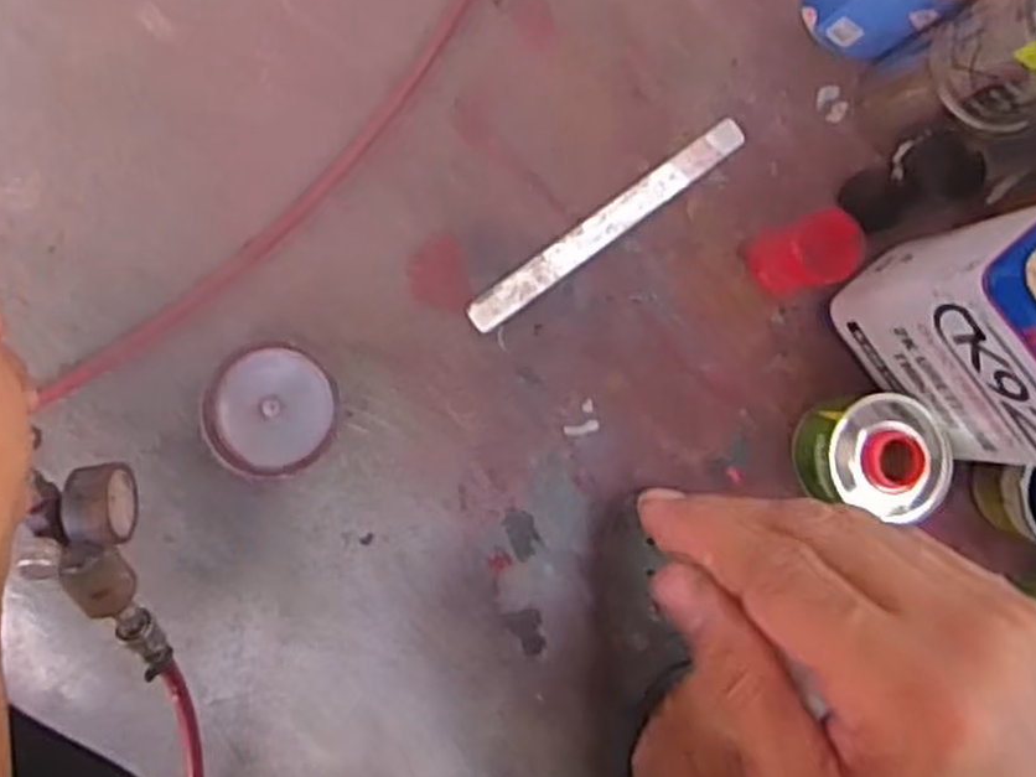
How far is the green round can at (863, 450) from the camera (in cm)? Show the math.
Edges: (793, 458), (954, 458)
Real size ≈ 13.0 cm
Size in the image = 954 - 793 = 161 px
Focal length ≈ 940 px
Depth = focal length × real size / size in the image = 940 × 13.0 / 161 = 75.9 cm
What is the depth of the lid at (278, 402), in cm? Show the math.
Edges: (200, 411), (340, 410)
Real size ≈ 10.8 cm
Size in the image = √((340 - 200)² + (411 - 410)²) = 140 px
Depth = focal length × real size / size in the image = 940 × 10.8 / 140 = 72.5 cm
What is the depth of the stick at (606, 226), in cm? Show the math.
Edges: (470, 324), (740, 127)
Real size ≈ 27.9 cm
Size in the image = √((740 - 470)² + (324 - 127)²) = 334 px
Depth = focal length × real size / size in the image = 940 × 27.9 / 334 = 78.5 cm
